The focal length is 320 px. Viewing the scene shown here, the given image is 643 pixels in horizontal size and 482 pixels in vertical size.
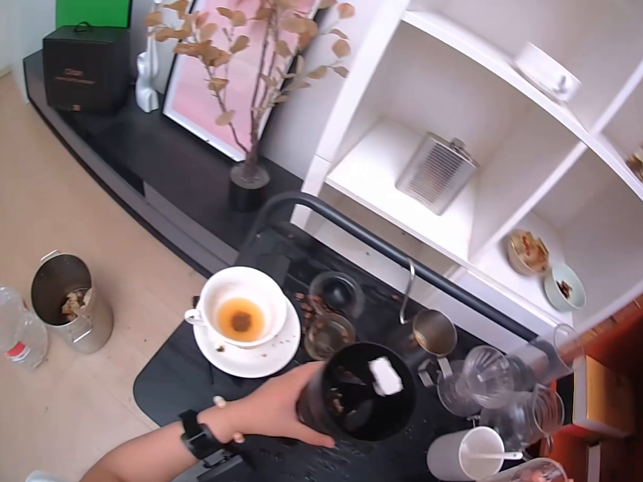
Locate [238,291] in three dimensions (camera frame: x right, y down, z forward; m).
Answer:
(-0.112, 0.068, 0.416)

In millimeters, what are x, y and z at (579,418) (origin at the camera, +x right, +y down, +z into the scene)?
(544, 420, 457)

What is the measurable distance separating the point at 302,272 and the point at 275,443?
27.1 centimetres

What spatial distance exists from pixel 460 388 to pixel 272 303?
1.058 ft

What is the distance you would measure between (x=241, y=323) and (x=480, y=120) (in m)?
0.920

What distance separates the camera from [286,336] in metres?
0.432

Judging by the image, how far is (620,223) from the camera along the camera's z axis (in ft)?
2.467

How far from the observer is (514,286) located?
629 mm

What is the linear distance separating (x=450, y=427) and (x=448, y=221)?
1.510 feet

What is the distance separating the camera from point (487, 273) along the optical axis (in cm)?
63.1

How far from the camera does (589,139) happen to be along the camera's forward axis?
1.125 ft

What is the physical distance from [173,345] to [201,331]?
0.047 meters

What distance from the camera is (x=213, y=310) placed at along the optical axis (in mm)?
384

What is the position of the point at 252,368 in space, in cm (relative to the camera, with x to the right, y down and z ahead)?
(-9.3, 16.5, 38.8)

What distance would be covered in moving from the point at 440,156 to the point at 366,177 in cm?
22.1

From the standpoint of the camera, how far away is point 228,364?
1.261 ft

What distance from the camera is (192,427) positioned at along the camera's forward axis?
284mm

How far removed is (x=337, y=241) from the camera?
3.115 ft
